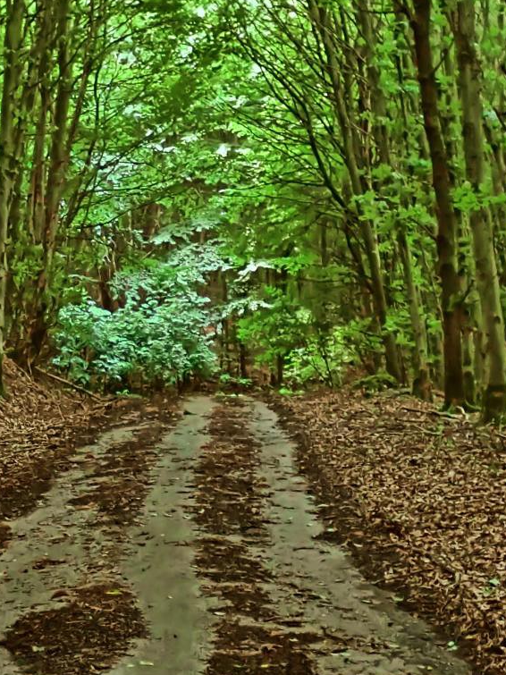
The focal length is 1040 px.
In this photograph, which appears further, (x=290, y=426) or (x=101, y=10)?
(x=101, y=10)

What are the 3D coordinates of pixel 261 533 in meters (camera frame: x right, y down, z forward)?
(0.05, 1.40, 7.72)

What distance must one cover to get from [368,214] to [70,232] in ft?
28.1

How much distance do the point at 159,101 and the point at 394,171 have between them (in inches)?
337

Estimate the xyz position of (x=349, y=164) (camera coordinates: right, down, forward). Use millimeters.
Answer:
(1649, -2954, 17735)

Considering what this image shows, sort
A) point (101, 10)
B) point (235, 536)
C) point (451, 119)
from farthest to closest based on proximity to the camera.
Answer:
point (101, 10)
point (451, 119)
point (235, 536)

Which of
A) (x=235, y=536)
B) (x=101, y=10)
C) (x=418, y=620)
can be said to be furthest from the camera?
(x=101, y=10)

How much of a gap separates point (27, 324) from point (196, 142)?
8235mm

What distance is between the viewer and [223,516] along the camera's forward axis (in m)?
8.27

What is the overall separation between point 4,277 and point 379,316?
22.4ft

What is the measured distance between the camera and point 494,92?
1466cm

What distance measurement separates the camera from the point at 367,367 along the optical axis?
73.4 ft

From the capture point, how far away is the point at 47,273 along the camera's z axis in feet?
57.4

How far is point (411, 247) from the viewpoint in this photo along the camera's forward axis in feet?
61.6

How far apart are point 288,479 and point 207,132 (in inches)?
586

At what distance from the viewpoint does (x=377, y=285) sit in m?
18.2

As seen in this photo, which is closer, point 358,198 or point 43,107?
point 358,198

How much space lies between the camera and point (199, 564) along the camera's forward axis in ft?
21.9

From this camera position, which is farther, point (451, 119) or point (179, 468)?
point (451, 119)

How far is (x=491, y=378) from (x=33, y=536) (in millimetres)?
6097

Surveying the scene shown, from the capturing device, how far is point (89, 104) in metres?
22.1

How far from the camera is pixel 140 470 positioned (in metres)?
10.4

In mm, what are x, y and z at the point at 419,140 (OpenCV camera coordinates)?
(2880, -3396, 17907)
